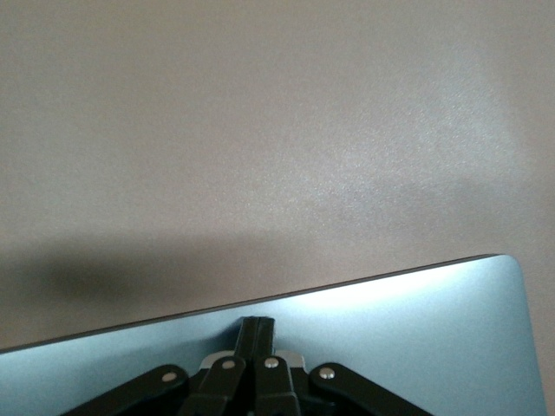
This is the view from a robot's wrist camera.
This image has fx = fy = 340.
A string stretched from pixel (349, 147) to pixel (483, 282) would measure 10.4 cm.
The camera is separated from pixel (331, 401) by 10.2 cm.
From where the picture was taken, pixel (444, 222) is about 18.4 cm away.
